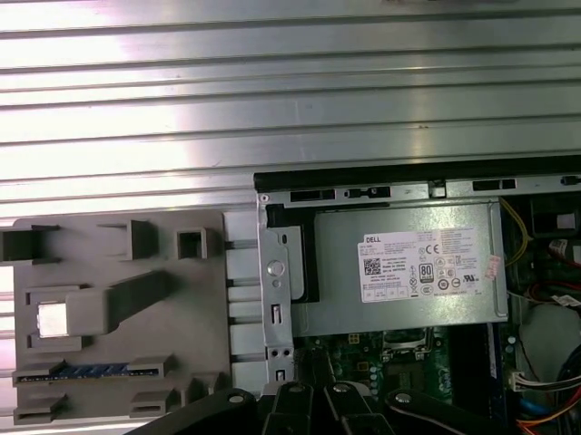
Taking depth into account, the cpu at x=54, y=322 and pixel x=497, y=79 are 536 mm apart.
Relative to the camera, the cpu at x=54, y=322 sits at a depth of 356 mm.
The z-distance from the camera to pixel x=84, y=323 is 232 mm.
In camera coordinates, pixel x=503, y=75 has a depth of 396 mm.
Depth-wise, of pixel x=416, y=412 and pixel x=204, y=55, the nearer is pixel x=416, y=412.
Along the camera's viewing axis, pixel x=497, y=79 is 396 mm out.
Looking at pixel x=369, y=220 and pixel x=508, y=335, the one further back is pixel x=508, y=335.
